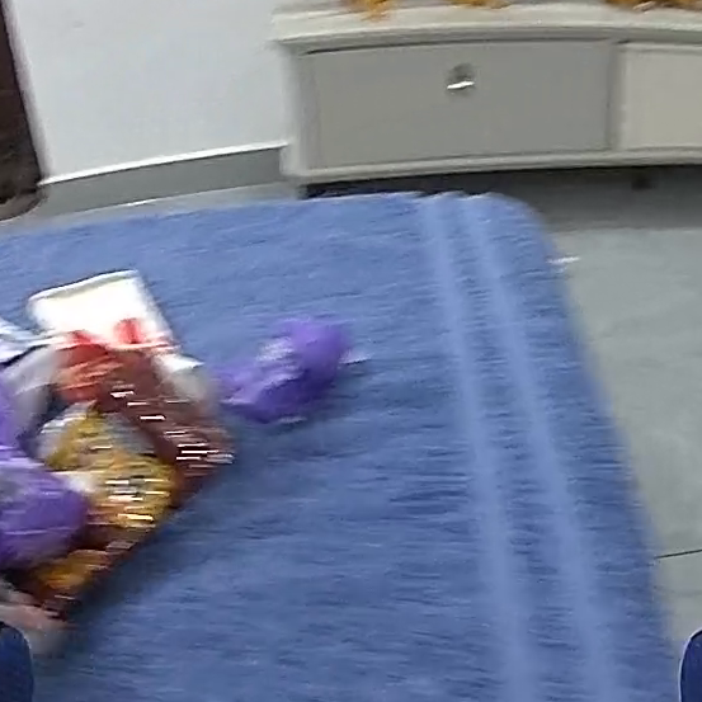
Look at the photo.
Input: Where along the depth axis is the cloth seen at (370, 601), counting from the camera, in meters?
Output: 0.266 m
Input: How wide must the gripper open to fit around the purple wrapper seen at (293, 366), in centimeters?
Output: 3.6 cm
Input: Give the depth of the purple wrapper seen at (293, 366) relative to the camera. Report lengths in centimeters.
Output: 33.9 cm
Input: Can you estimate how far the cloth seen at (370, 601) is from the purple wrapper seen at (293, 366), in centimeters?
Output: 11.6 cm
